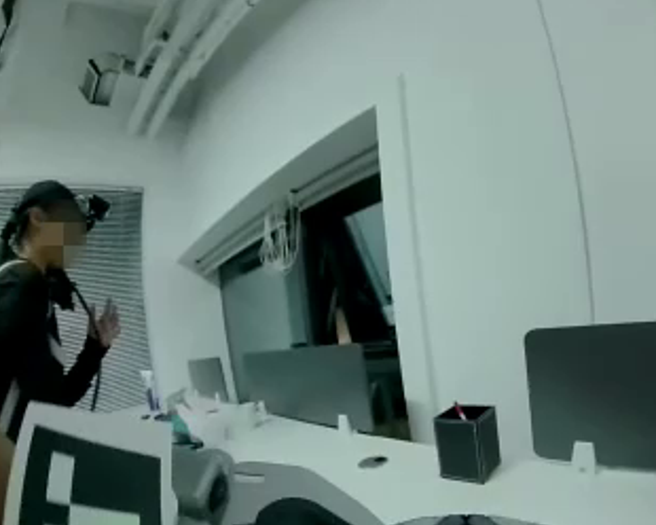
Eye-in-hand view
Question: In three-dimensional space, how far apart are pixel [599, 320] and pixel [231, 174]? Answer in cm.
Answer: about 178.7 cm

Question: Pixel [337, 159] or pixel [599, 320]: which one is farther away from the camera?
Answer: pixel [337, 159]

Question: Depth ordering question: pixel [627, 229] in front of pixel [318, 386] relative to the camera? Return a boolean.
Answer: true

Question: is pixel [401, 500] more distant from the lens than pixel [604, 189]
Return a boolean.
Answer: false

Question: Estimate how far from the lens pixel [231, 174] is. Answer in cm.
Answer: about 182.1 cm

